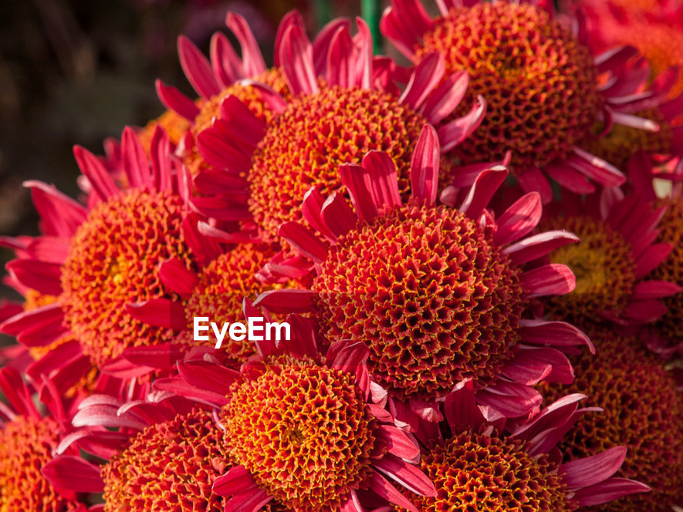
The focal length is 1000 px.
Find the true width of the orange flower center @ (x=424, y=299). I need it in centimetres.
~3.9 cm
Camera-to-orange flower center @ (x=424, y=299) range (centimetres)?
~18.9 cm
